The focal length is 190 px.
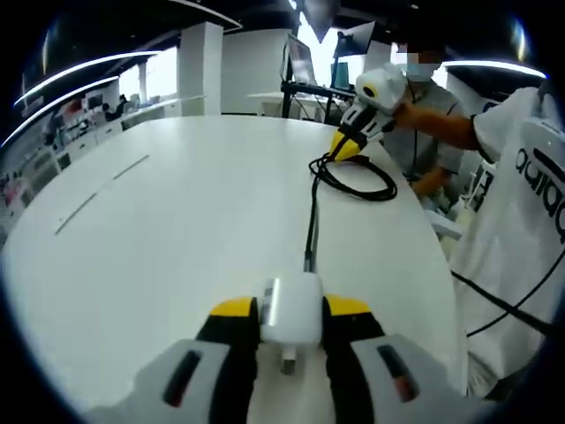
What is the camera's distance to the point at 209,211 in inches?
7.94

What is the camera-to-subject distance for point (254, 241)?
173 mm

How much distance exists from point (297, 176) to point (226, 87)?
5.472m

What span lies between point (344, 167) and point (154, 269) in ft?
1.073

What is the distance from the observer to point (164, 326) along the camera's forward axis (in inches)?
3.78

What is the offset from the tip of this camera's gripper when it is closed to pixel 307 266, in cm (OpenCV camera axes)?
(2.0, -0.6, 2.2)

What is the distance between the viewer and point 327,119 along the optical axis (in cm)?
151.1

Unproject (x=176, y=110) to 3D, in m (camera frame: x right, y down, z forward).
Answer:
(-1.772, -1.619, 2.293)

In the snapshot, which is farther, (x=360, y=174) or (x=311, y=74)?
(x=311, y=74)

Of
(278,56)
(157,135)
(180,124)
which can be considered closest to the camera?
(157,135)

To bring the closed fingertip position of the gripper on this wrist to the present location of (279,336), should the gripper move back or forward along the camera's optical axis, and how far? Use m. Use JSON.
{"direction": "back", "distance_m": 0.048}

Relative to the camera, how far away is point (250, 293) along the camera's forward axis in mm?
131

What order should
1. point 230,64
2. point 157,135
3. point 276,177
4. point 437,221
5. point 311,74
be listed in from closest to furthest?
point 276,177, point 437,221, point 157,135, point 311,74, point 230,64

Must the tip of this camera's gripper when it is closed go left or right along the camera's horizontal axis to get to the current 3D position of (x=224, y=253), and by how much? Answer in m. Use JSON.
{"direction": "left", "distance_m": 0.053}

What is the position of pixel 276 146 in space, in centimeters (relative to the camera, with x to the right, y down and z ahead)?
(-1.9, -13.9, 38.2)

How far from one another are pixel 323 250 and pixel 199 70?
4.577 meters

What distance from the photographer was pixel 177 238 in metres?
0.165

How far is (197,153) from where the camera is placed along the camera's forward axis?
1.109ft

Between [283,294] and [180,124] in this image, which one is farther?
[180,124]

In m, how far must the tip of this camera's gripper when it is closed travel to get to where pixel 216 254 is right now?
0.069

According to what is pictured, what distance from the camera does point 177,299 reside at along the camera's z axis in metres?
0.117

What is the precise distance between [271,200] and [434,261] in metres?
0.216

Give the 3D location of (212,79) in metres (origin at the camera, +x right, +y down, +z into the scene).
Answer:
(-1.700, -3.032, 3.256)

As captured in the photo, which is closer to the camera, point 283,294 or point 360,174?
point 283,294

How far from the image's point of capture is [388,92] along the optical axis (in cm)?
20.8

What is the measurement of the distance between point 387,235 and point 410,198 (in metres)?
0.126

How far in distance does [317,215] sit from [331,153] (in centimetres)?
14.8
